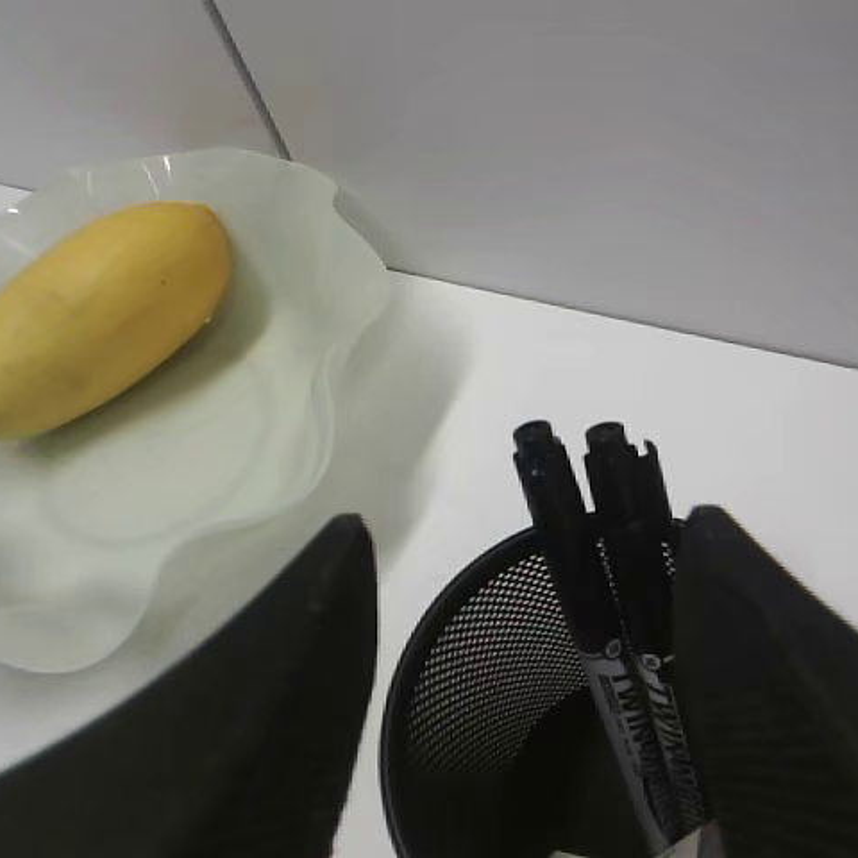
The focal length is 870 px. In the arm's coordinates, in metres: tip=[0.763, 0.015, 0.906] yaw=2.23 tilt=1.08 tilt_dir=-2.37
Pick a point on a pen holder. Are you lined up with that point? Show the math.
Pen holder: pixel (499, 767)
Going straight down, the gripper lands at: (626, 797)
Offset right in the picture ≈ -0.028 m
Offset up in the picture ≈ 0.004 m
Picture right, in the arm's axes = (cos(yaw), sin(yaw)) = (cos(2.23), sin(2.23)) = (-0.612, 0.790)
Picture up, in the arm's axes = (-sin(yaw), cos(yaw)) = (-0.790, -0.612)
Move = offset right × picture right + offset up × picture up = -0.028 × (-0.612, 0.790) + 0.004 × (-0.790, -0.612) = (0.014, -0.025) m
Target = tip + move = (0.763, 0.015) + (0.014, -0.025) = (0.777, -0.010) m
Length of the move = √(0.014² + (-0.025)²) = 0.029 m
Lined up (within 0.02 m)? 0.029 ≥ 0.02, so no
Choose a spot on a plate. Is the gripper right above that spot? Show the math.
Plate: pixel (86, 517)
Going straight down, the gripper lands at: (626, 797)
Offset right in the picture ≈ -0.192 m
Offset up in the picture ≈ 0.112 m
Picture right, in the arm's axes = (cos(yaw), sin(yaw)) = (cos(2.23), sin(2.23)) = (-0.612, 0.790)
Picture up, in the arm's axes = (-sin(yaw), cos(yaw)) = (-0.790, -0.612)
Move = offset right × picture right + offset up × picture up = -0.192 × (-0.612, 0.790) + 0.112 × (-0.790, -0.612) = (0.029, -0.220) m
Target = tip + move = (0.763, 0.015) + (0.029, -0.220) = (0.792, -0.205) m
Length of the move = √(0.029² + (-0.220)²) = 0.222 m
Lined up (within 0.02 m)? 0.222 ≥ 0.02, so no
